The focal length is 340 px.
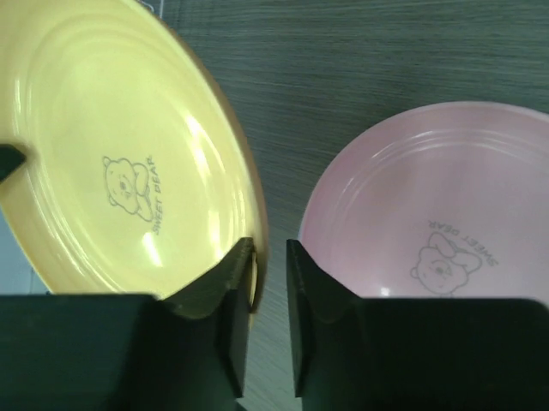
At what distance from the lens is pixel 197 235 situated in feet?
0.55

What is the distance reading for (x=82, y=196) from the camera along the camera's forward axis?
0.20m

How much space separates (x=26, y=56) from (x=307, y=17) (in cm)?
21.8

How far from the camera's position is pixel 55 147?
200 mm

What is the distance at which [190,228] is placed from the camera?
0.17 metres

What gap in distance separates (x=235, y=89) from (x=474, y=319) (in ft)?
1.14

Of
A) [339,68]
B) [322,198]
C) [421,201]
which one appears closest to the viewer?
[421,201]

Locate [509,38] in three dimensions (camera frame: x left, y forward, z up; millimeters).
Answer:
(-146, 208, 105)

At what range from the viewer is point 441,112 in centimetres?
19.1

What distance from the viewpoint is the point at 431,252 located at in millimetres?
217

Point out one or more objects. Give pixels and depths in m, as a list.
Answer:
- pink plate (446, 197): 0.210 m

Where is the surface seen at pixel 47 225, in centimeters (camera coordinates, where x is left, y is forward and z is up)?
(15.2, 22.1, -1.4)

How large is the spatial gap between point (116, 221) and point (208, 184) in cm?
7.7

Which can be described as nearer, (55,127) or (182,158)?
(182,158)

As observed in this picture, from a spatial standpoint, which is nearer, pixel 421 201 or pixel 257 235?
pixel 257 235

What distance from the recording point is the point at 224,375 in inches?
2.48

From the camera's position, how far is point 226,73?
35.7cm

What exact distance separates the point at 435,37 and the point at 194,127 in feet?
0.62
